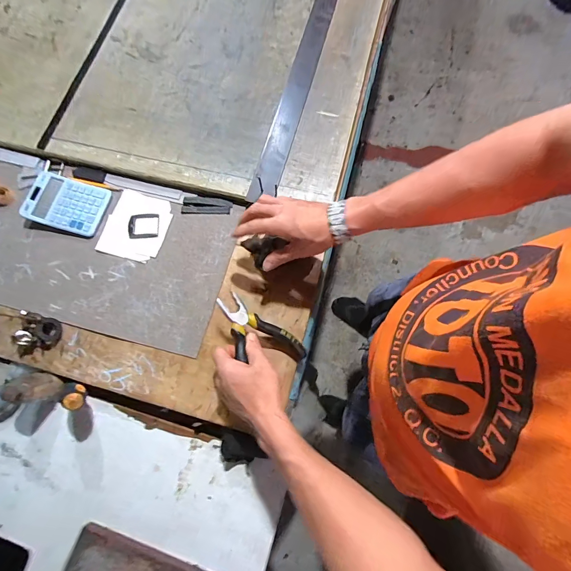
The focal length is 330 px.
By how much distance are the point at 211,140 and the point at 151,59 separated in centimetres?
25.0

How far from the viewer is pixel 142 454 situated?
528 mm

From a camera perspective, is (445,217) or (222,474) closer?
(445,217)

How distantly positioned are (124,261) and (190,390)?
0.843 ft

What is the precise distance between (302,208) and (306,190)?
0.152 metres

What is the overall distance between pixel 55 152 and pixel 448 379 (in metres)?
0.759

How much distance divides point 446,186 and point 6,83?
34.93 inches

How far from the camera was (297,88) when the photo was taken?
2.092 feet

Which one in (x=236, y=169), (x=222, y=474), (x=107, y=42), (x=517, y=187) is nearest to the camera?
(x=517, y=187)

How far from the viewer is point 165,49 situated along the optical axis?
2.263 feet

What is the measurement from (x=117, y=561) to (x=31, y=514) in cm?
15.7

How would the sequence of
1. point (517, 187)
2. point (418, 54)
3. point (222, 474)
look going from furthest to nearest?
point (418, 54)
point (222, 474)
point (517, 187)

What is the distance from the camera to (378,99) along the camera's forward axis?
5.265 feet

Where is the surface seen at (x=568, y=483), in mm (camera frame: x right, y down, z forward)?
(150, 105, 173)

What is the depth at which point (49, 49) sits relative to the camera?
2.331ft

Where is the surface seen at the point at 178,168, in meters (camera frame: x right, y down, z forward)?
(-0.197, -0.216, 0.604)

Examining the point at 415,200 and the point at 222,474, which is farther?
the point at 222,474

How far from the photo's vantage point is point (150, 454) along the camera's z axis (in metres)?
0.527

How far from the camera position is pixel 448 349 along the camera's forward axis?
266 millimetres

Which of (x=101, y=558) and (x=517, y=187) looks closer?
(x=517, y=187)

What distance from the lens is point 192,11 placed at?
0.714m

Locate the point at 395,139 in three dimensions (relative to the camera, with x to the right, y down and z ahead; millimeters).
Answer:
(520, -691, 1542)

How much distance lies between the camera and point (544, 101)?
1.606 meters
